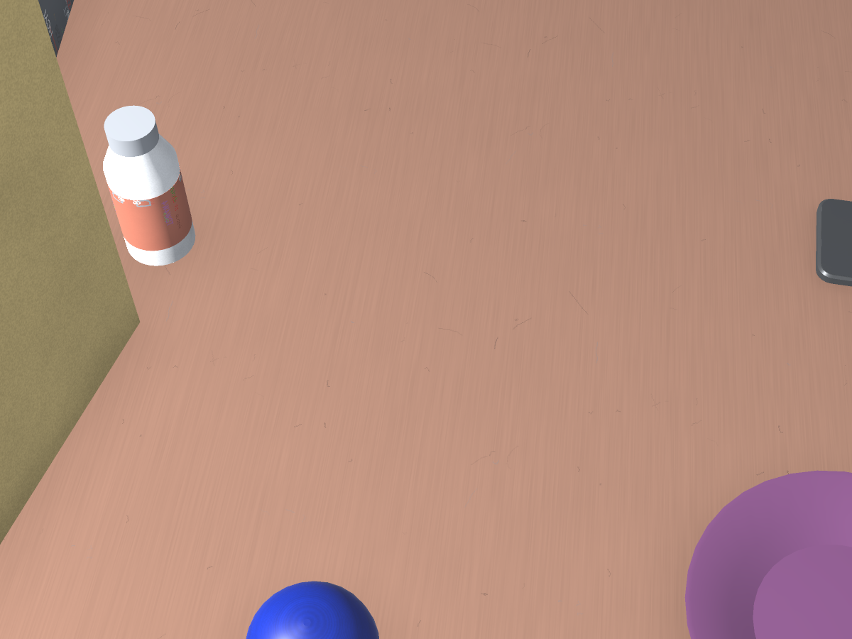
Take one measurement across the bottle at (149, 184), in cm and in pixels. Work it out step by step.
Physical span ≈ 4.3 cm
Edges: (111, 194), (181, 176)
Span in the image = sqrt((181 - 111)^2 + (194 - 176)^2) = 72 px
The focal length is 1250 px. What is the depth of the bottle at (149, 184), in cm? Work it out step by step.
Depth = focal length * physical span / span in the image = 1250 * 4.3 / 72 = 74.7 cm
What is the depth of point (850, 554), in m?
0.676
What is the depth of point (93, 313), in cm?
71.8
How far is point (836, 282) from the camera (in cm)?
79.1
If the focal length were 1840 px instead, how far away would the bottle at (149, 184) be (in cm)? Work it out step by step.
Depth = focal length * physical span / span in the image = 1840 * 4.3 / 72 = 109.9 cm
